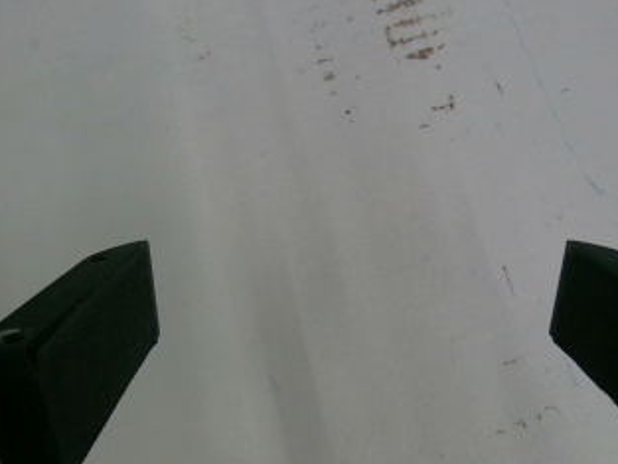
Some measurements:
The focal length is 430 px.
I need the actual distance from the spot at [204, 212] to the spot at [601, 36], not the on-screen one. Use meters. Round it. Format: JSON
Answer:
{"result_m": 0.25}
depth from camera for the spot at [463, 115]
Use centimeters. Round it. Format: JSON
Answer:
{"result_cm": 23}
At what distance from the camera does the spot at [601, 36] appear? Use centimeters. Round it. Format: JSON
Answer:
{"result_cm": 25}
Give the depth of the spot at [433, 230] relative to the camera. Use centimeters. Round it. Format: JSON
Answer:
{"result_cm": 22}
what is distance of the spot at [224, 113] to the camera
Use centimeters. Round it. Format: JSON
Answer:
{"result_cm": 22}
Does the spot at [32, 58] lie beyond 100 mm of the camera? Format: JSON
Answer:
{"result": true}
